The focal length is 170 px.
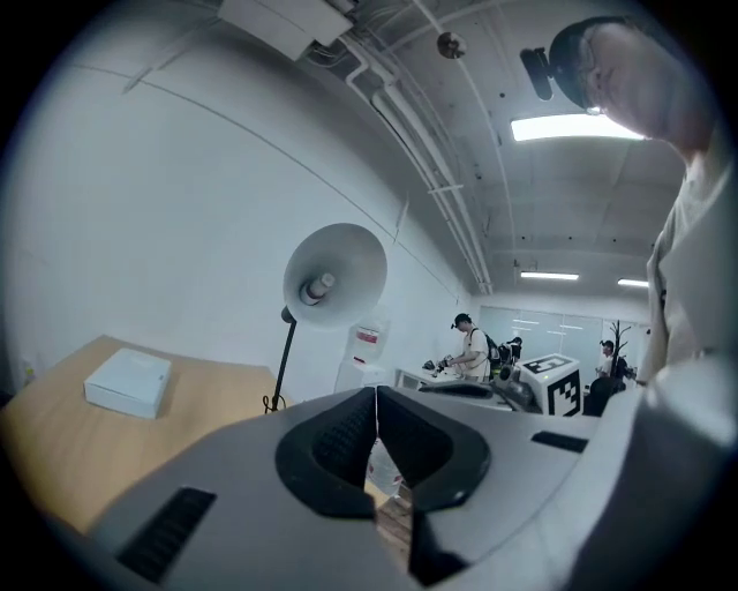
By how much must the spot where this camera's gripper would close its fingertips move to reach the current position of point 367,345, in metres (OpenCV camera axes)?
(-0.047, 0.346, 1.290)

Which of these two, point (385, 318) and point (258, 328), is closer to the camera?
point (258, 328)

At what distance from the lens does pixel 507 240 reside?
346.3cm

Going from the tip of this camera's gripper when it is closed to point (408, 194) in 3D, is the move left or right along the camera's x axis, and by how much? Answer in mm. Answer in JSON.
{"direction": "right", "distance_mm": 461}

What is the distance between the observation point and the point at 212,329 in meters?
0.763

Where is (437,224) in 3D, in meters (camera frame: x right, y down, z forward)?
(1.083, -1.204, 2.652)

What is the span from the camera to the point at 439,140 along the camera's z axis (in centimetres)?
145.6

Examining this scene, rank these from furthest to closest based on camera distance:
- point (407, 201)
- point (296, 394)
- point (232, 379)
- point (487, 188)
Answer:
point (487, 188)
point (407, 201)
point (296, 394)
point (232, 379)

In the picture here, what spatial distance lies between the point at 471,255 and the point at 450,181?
1623 millimetres

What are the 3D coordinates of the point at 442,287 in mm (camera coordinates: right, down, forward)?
(1217, -161, 2890)

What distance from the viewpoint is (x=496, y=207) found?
272.8 cm

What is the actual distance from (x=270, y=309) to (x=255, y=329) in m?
0.154

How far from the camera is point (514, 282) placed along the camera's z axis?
3.781 metres

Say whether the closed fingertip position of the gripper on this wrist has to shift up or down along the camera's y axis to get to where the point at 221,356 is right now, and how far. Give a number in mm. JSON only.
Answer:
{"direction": "down", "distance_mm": 289}

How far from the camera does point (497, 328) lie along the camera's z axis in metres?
3.980

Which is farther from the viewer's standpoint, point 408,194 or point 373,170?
point 408,194

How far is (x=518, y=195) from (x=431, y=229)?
1.734 m

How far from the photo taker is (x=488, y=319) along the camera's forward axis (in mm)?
4210

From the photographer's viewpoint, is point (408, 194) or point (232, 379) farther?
point (408, 194)

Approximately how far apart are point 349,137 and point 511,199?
9.365ft

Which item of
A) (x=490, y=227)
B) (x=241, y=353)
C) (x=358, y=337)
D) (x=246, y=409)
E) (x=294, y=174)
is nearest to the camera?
(x=246, y=409)

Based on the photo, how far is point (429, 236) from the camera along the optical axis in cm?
246.3

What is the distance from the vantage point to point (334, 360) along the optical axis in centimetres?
140.4

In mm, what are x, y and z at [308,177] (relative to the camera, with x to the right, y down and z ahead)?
(-467, -884, 1089)

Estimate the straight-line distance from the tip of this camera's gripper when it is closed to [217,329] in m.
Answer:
1.115

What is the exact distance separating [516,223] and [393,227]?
3004mm

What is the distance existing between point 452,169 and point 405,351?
2.254 metres
